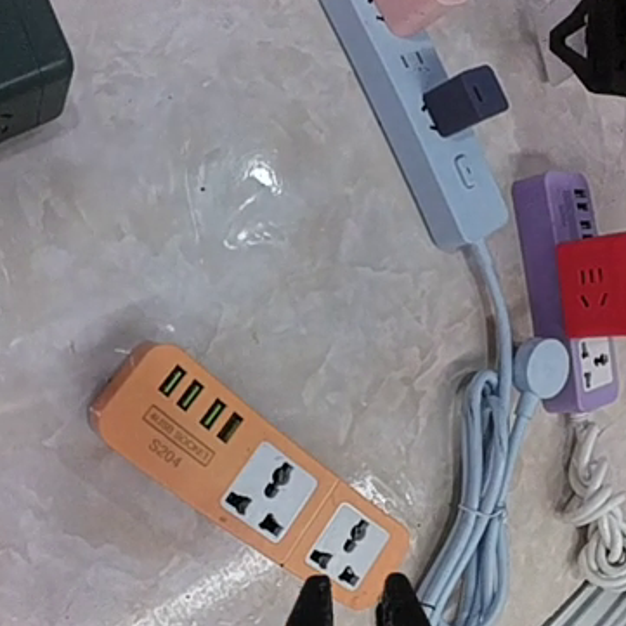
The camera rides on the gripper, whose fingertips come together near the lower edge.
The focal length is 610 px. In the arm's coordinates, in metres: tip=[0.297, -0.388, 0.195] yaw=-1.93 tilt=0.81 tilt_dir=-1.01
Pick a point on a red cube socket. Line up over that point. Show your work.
Red cube socket: pixel (621, 283)
Where the gripper would land: (128, 471)
Error right in the picture ~ 0.246 m
Error up in the picture ~ 0.087 m
Picture right, in the arm's axes = (cos(yaw), sin(yaw)) = (cos(-1.93), sin(-1.93)) = (-0.352, -0.936)
Picture up, in the arm's axes = (-sin(yaw), cos(yaw)) = (0.936, -0.352)
Move = error right * picture right + error up * picture up = 0.246 * (-0.352, -0.936) + 0.087 * (0.936, -0.352) = (-0.005, -0.261) m
Target = tip + move = (0.297, -0.388) + (-0.005, -0.261) = (0.292, -0.649) m
Length of the move = sqrt((-0.005)**2 + (-0.261)**2) = 0.261 m
Lined up already (within 0.02 m)? 0.261 >= 0.02, so no
